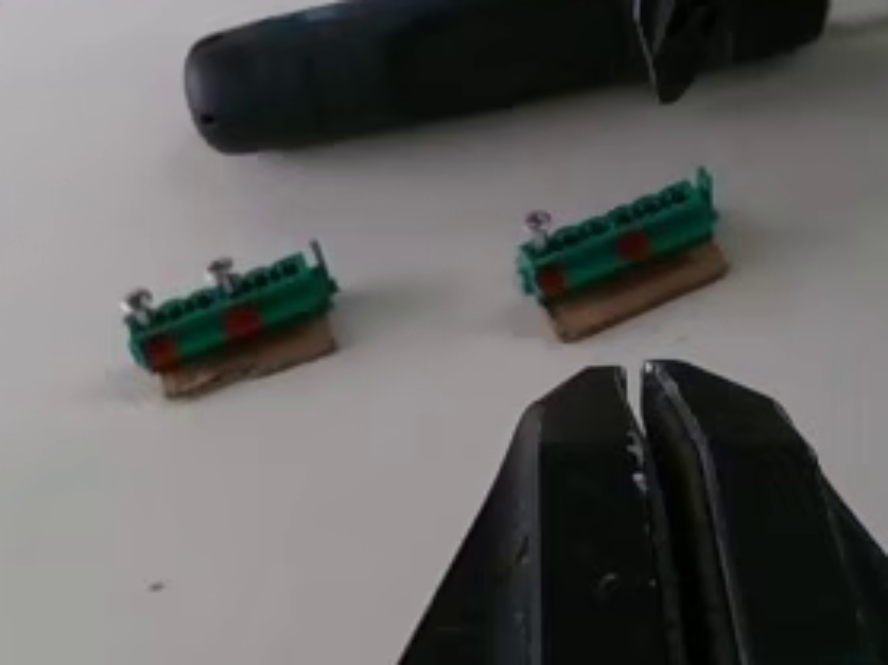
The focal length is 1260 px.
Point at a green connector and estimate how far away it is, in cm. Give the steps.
Location: (663, 224)
Opposite edges: (520, 272), (712, 204)
Size in pixels = √((712 - 520)² + (272 - 204)²) = 204 px
True size ≈ 4.6 cm
Distance from the camera = focal length · true size / size in pixels = 1260 · 4.6 / 204 = 28.4 cm
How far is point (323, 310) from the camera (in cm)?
29.6
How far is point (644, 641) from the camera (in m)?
0.065
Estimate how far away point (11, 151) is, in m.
0.361
